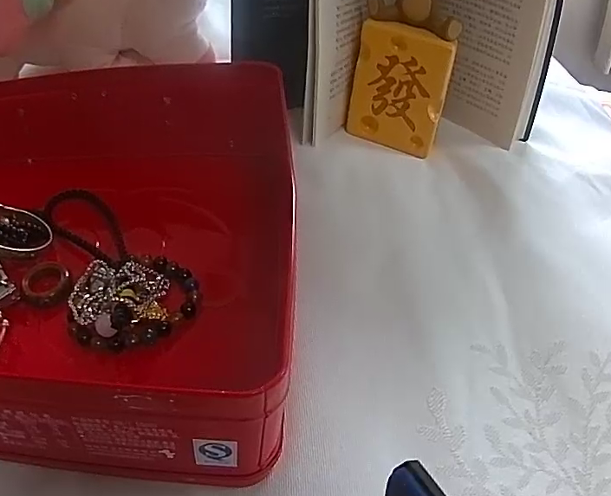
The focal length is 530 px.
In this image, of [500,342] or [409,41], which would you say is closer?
[500,342]

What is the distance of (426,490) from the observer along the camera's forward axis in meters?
0.097

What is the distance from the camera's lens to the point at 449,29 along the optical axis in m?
0.328

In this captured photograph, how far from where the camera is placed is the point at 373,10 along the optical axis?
34.0 centimetres

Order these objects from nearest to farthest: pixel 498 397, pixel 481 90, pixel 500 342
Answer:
pixel 498 397, pixel 500 342, pixel 481 90

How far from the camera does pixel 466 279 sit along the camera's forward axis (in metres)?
0.283

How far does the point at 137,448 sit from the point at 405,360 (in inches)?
5.01

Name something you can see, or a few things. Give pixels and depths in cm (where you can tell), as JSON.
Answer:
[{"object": "yellow block", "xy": [398, 97], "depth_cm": 35.9}, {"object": "small brown ring", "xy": [47, 285]}, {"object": "black cord", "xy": [86, 217]}, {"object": "shallow red tin box", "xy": [15, 409], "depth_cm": 14.9}]

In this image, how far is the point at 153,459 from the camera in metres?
0.170

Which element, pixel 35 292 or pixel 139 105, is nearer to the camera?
pixel 35 292

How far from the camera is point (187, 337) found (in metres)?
0.238

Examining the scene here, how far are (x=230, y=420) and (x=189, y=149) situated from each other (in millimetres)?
230

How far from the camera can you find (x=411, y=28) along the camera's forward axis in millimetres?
341

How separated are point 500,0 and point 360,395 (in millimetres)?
291

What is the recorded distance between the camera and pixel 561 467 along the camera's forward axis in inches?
7.99

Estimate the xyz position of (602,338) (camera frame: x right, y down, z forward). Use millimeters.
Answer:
(169, 43, 261)

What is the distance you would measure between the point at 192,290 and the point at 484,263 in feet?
0.538

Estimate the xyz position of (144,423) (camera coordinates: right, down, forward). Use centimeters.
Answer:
(-4.9, 5.5, 15.3)
